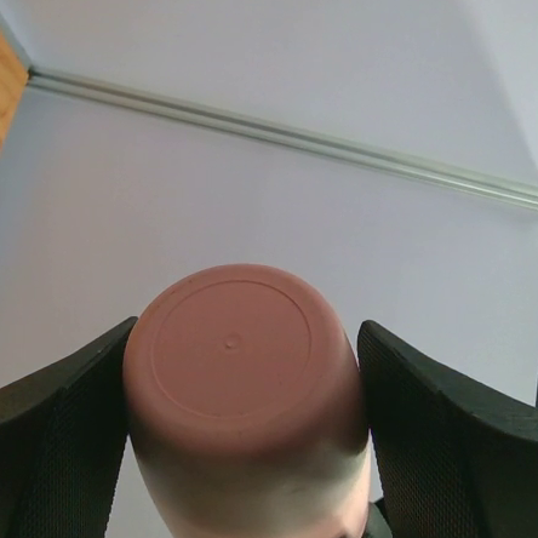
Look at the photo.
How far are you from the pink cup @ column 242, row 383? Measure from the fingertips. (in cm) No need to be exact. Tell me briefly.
Close to 4 cm.
